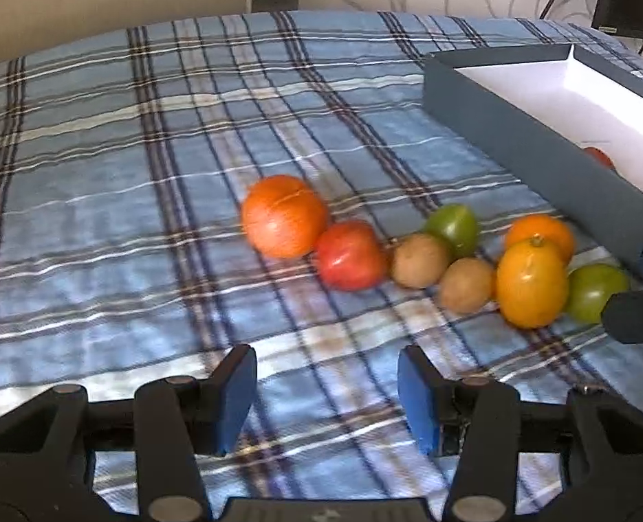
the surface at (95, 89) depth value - 34.2 cm
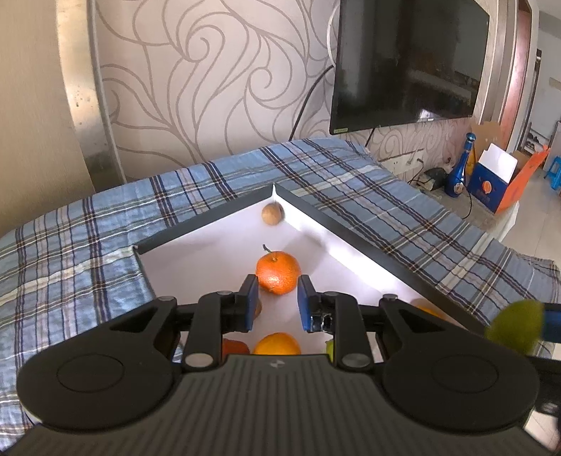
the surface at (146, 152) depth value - 45.3 cm
